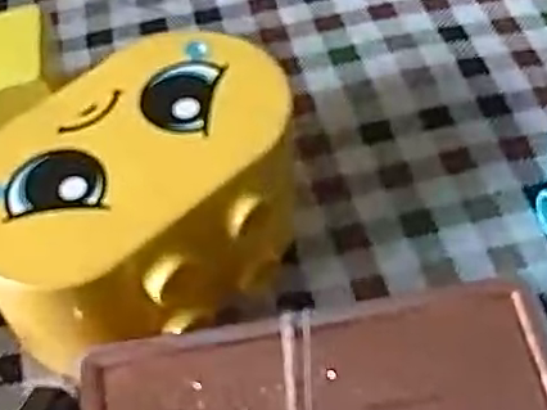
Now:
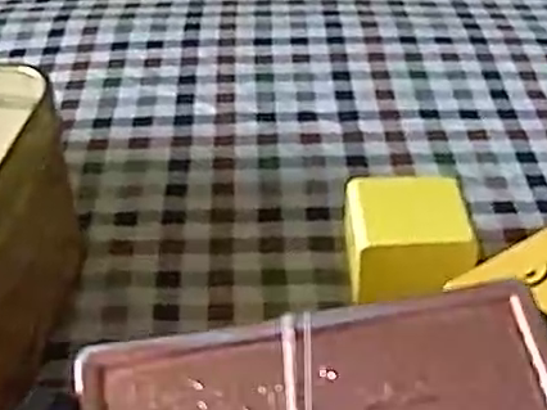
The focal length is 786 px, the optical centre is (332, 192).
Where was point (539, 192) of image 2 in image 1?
[201, 0]
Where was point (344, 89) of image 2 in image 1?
out of view
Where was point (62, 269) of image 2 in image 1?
out of view
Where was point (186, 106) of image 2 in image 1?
out of view
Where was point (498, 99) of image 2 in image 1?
out of view
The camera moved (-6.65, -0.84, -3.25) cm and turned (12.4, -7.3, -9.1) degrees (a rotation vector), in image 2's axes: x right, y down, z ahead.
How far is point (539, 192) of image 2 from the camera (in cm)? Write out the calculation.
Same point in image 1: (201, 0)
Lens distortion: too large to triangulate
Depth ≈ 23.5 cm
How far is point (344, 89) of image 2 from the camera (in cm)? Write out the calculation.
Same point in image 1: out of view, so can't triangulate
Depth ≈ 27.2 cm
